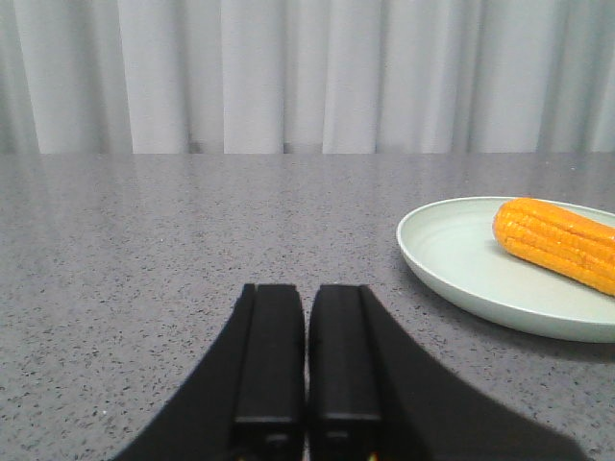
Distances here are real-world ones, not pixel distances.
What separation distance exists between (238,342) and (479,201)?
1.225 ft

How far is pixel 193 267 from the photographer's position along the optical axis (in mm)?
360

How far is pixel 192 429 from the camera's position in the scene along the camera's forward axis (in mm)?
65

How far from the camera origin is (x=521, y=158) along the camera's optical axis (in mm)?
671

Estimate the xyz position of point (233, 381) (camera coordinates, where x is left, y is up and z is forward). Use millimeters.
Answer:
(12, -28, 76)

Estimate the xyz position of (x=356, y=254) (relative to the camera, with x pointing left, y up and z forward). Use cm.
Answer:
(-3.9, -3.7, 37.6)

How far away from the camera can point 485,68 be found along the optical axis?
67.6 centimetres

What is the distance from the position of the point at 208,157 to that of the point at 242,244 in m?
0.331

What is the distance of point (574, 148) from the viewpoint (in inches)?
28.16

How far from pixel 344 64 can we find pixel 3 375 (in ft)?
1.817

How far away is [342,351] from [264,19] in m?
0.633

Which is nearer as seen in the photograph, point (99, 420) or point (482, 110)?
point (99, 420)

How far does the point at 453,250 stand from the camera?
373mm

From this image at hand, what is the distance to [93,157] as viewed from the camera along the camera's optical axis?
70.3 cm

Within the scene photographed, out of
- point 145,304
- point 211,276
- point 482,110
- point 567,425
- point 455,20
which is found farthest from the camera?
point 482,110

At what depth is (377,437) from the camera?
7.7 centimetres

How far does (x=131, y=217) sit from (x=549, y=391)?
0.382 m

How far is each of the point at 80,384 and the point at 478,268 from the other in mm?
264

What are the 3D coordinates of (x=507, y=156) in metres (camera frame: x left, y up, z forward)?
(-0.290, 0.077, 0.690)

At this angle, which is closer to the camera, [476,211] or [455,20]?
[476,211]

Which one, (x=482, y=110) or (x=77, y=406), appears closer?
(x=77, y=406)

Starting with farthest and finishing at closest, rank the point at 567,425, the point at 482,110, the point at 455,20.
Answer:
1. the point at 482,110
2. the point at 455,20
3. the point at 567,425

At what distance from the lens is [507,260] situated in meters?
0.356
